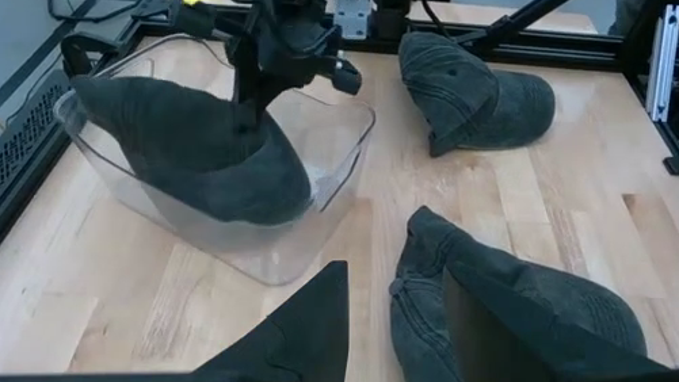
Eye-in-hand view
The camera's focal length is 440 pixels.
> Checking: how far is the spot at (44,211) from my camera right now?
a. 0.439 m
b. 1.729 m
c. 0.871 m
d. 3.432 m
a. 0.439 m
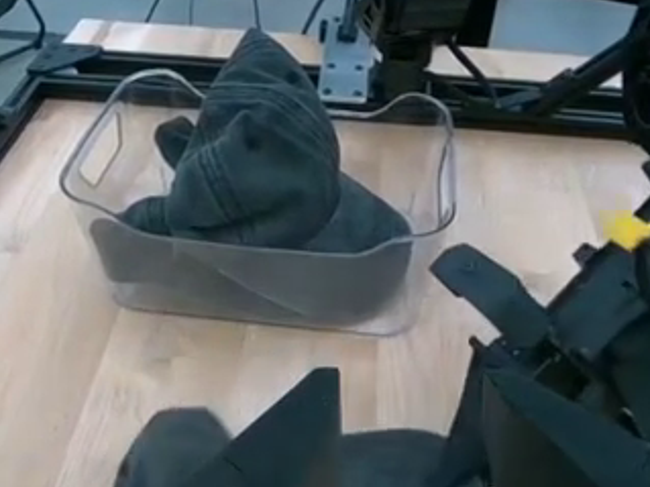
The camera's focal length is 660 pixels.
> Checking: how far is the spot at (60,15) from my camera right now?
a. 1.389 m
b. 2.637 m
b. 2.637 m
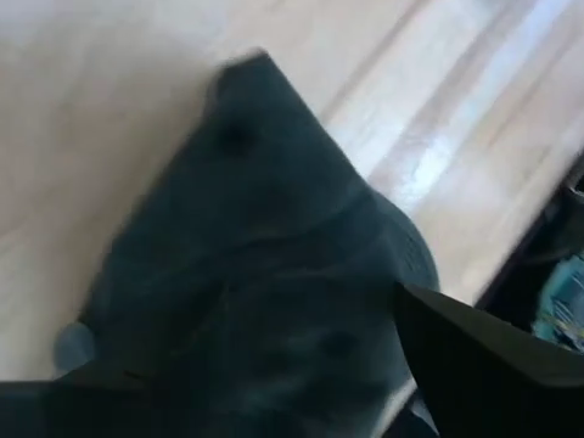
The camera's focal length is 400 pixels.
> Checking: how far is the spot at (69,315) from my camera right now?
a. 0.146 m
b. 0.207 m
a. 0.146 m
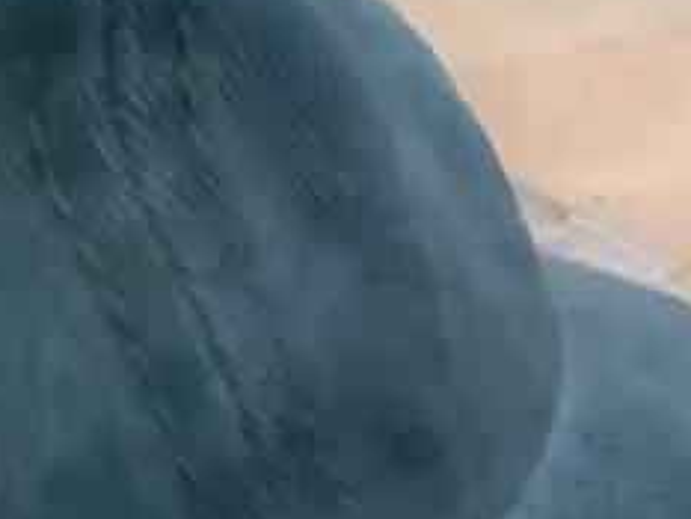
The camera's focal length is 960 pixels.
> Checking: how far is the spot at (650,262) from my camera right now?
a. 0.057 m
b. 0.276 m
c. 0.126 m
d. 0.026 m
b. 0.276 m
